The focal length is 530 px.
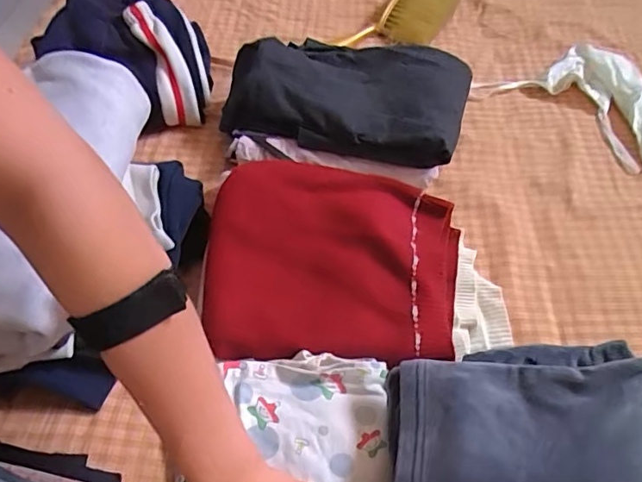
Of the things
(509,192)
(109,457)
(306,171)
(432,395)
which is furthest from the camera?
(509,192)

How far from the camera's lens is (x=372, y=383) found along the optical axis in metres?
0.475

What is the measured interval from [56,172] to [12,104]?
1.34 inches

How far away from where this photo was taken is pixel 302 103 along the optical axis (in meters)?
0.651

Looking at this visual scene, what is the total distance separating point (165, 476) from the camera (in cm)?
45.2

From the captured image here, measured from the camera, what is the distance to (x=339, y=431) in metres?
0.449

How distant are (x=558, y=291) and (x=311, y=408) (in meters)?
0.316

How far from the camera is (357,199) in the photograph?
57.5 centimetres

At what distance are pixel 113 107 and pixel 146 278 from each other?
0.848ft

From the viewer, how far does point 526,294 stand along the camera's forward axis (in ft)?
1.912

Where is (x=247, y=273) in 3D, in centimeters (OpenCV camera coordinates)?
(-7.2, 3.3, 52.0)

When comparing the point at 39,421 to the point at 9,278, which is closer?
the point at 9,278

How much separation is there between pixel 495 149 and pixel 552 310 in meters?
0.253

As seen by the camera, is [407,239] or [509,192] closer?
[407,239]

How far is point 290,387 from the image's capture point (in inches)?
18.85

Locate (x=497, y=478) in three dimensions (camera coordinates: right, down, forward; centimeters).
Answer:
(12.7, 17.1, 36.9)

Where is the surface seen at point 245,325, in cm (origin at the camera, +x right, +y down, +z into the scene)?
(-7.1, 8.0, 49.3)

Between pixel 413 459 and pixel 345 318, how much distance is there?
0.481 feet

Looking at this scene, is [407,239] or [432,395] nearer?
[432,395]

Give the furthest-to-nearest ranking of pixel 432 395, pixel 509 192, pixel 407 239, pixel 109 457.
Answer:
pixel 509 192, pixel 407 239, pixel 109 457, pixel 432 395

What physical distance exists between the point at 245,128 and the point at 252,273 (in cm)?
23.3

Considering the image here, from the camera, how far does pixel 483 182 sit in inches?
26.95

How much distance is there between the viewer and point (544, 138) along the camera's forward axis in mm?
745
